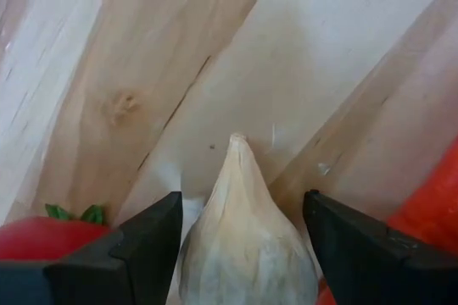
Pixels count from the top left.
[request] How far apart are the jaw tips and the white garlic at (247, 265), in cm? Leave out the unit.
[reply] 2.7
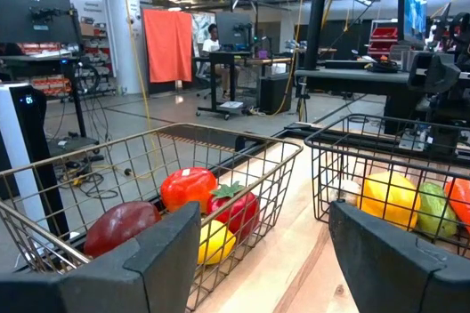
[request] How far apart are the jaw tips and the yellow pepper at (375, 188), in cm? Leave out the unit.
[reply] 32.9
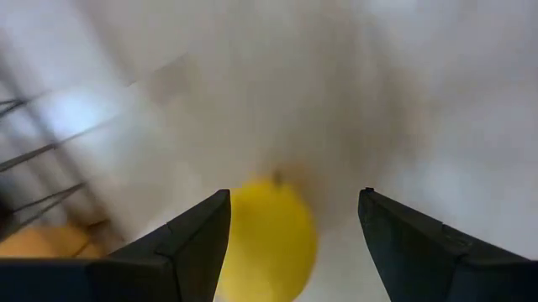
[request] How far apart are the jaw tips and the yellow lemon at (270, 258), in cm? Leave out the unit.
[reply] 3.5
